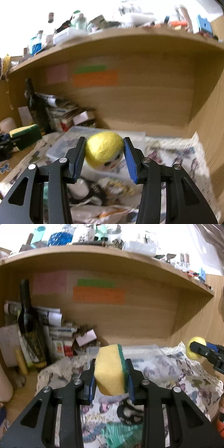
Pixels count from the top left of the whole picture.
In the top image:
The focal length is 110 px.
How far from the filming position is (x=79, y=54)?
306 millimetres

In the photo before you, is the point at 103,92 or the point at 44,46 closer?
the point at 44,46

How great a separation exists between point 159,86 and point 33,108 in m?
0.493

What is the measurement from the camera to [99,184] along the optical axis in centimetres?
19.1

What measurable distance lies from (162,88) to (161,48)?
0.159m

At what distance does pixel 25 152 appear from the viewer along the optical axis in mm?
324

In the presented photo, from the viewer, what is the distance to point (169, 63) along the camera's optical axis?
0.324 m

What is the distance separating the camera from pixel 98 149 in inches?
3.73

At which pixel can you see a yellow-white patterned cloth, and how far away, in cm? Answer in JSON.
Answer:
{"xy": [117, 187], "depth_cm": 17.1}

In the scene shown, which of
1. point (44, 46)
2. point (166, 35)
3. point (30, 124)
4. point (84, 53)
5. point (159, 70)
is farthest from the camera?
point (30, 124)

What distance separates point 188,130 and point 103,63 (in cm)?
44.8

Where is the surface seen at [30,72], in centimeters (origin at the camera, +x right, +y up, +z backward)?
(-43.7, 21.9, -42.2)

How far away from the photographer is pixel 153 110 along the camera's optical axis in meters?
0.410

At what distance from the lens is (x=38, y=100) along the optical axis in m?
0.347

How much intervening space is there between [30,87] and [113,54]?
347 mm

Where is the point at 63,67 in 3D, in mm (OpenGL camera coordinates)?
(-226, 214, -433)

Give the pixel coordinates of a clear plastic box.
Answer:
(75,139)

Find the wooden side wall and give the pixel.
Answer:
(218, 129)

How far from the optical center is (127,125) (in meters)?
0.466

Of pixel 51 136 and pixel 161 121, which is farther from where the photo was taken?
pixel 161 121
